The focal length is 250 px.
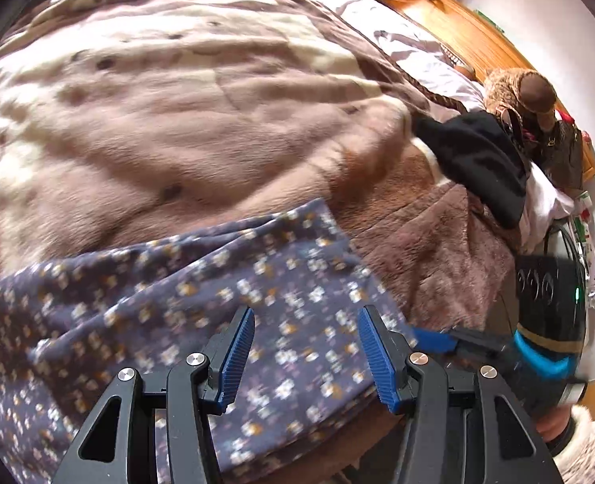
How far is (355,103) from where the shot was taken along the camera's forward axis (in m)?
0.36

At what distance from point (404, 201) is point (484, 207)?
0.19m

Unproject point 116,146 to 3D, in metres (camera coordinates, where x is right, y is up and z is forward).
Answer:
(-0.172, 0.090, 0.174)

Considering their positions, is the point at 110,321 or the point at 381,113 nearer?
the point at 110,321

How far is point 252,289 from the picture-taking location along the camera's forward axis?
159 millimetres

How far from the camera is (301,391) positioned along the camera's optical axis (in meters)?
0.13

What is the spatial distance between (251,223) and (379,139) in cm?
22.8

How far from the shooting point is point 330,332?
161mm

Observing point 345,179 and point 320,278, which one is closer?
point 320,278

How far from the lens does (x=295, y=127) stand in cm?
26.8

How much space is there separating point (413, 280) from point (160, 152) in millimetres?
266

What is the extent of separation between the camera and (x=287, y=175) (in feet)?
0.78

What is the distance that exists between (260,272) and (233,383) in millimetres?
96

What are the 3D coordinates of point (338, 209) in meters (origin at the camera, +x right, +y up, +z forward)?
(0.040, 0.032, 0.239)

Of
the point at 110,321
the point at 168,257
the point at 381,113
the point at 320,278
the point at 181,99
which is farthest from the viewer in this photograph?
the point at 381,113

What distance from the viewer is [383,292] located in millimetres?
184

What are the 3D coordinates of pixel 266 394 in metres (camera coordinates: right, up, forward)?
(-0.019, -0.092, 0.127)

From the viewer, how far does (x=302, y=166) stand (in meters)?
0.25

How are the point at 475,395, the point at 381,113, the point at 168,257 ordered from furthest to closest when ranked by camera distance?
the point at 381,113
the point at 168,257
the point at 475,395

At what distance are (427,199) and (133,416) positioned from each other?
0.37 meters

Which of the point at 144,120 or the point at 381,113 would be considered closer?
the point at 144,120

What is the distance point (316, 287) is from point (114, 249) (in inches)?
6.12

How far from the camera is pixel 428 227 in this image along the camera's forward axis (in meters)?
0.26
